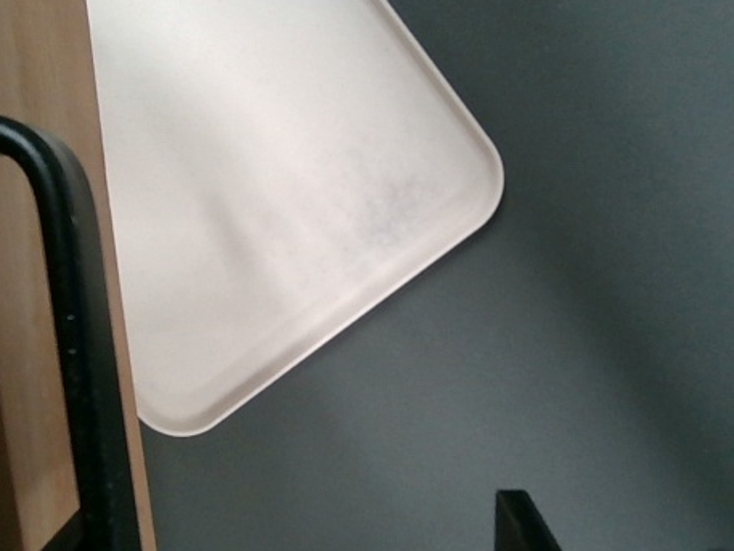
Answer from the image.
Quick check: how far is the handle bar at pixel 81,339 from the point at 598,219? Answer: 32.4 cm
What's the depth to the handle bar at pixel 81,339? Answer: 11.2 cm
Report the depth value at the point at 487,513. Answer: 38.9 cm
